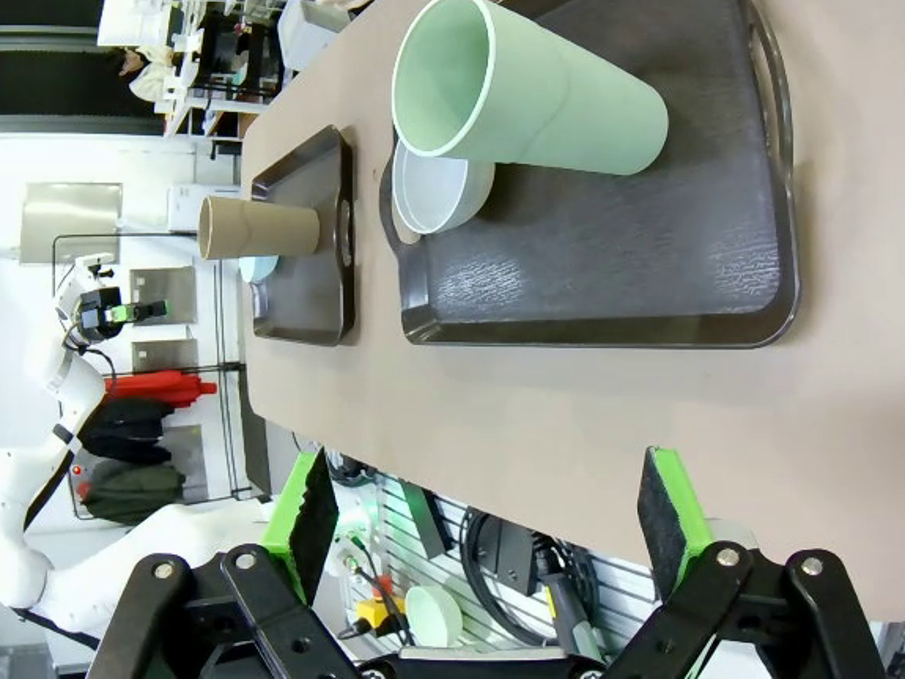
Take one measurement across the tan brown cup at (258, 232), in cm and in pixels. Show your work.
Actual size ≈ 7.2 cm
Opposite edges: (258, 202), (258, 256)
Size in the image = 256 - 202 = 54 px
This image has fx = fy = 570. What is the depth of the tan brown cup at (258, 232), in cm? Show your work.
Distance = focal length * actual size / size in the image = 570 * 7.2 / 54 = 76.0 cm
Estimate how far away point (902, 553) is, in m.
0.23
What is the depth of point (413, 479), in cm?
61.9
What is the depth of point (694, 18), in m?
0.32
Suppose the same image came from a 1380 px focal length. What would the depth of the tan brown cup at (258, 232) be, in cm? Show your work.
Distance = focal length * actual size / size in the image = 1380 * 7.2 / 54 = 184.0 cm
